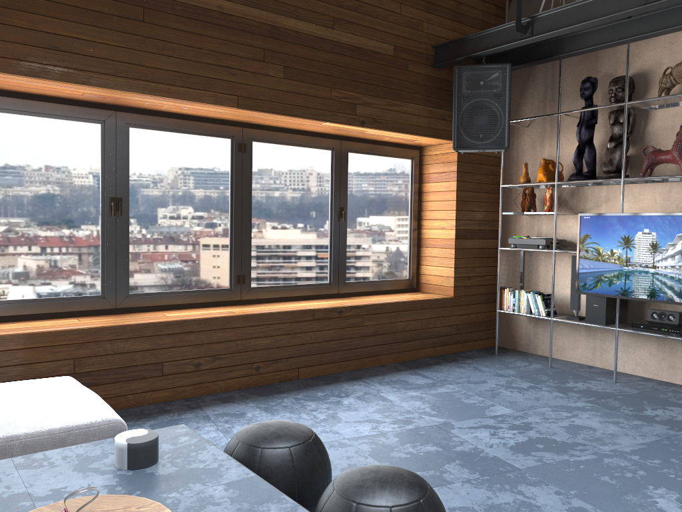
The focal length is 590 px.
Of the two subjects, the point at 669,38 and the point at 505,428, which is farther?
the point at 669,38

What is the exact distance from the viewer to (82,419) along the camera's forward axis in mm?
2161

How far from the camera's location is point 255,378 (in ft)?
13.9

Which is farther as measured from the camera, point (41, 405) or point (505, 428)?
point (505, 428)

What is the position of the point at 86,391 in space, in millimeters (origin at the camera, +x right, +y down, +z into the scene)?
(-1073, 576, 2489)

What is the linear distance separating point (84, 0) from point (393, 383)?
3.24m

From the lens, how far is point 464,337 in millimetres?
5598

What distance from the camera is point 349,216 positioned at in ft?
17.4

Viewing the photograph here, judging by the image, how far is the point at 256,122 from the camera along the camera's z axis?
15.0ft

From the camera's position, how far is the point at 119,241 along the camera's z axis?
4063 millimetres

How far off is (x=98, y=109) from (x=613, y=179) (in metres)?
3.78

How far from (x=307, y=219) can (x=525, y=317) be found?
2.31 meters

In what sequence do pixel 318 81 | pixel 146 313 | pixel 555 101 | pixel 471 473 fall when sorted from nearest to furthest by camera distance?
pixel 471 473 < pixel 146 313 < pixel 318 81 < pixel 555 101

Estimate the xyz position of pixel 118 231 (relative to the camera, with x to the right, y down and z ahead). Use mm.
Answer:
(-1525, -159, 4056)

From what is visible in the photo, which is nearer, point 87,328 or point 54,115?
point 87,328

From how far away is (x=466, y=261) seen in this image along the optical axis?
5.56m

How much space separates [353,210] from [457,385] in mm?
1812

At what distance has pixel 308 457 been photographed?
77.3 inches

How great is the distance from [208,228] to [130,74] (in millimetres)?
1285

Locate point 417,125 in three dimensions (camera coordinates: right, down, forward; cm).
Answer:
(66, -112, 509)

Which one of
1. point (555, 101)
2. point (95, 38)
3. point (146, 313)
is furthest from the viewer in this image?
point (555, 101)

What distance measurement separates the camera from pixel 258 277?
4.76 metres

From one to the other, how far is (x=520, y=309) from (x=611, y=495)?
109 inches
